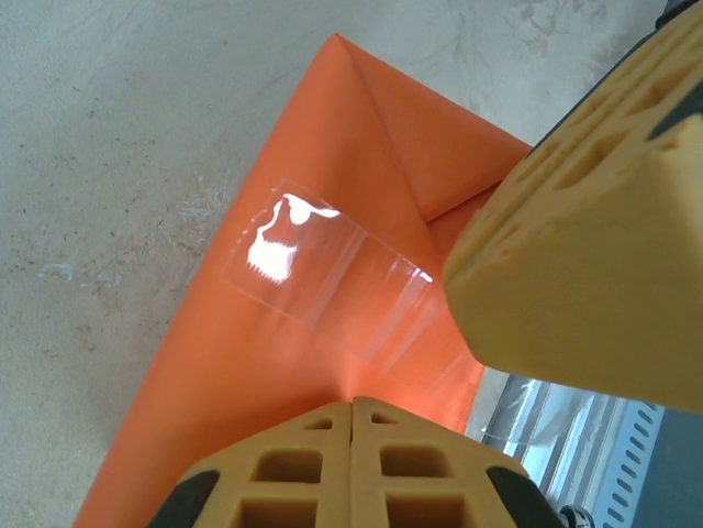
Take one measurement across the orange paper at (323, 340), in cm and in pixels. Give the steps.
True size ~ 7.1 cm
Edges: (196, 276), (467, 413)
Size in the image = sqrt((467 - 196)**2 + (413 - 276)**2) = 304 px
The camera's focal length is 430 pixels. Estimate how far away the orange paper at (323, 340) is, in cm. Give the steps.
Distance = focal length * true size / size in the image = 430 * 7.1 / 304 = 10.0 cm
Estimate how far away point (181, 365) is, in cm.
8.4
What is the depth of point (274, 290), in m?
0.09
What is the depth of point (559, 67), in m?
0.35
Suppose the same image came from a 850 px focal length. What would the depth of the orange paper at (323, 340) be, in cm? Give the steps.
Distance = focal length * true size / size in the image = 850 * 7.1 / 304 = 19.9 cm
